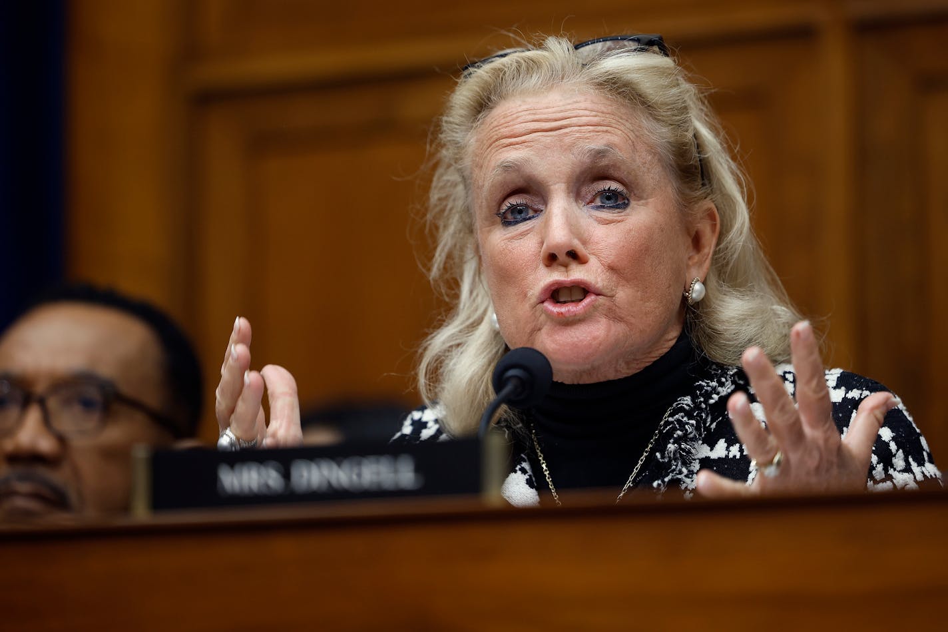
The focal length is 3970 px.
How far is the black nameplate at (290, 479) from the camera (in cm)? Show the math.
Edge pixels: (143, 482), (482, 465)
Physical size parallel to the image plane ≈ 18.1 cm
Size in the image = sqrt((482 - 143)^2 + (482 - 465)^2) = 339 px
Distance = focal length * physical size / size in the image = 3970 * 18.1 / 339 = 212.0 cm
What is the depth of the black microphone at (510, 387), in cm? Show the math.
Edge pixels: (479, 425), (553, 374)
Physical size parallel to the image plane ≈ 5.2 cm
Size in the image = sqrt((553 - 479)^2 + (425 - 374)^2) = 90 px
Distance = focal length * physical size / size in the image = 3970 * 5.2 / 90 = 229.4 cm
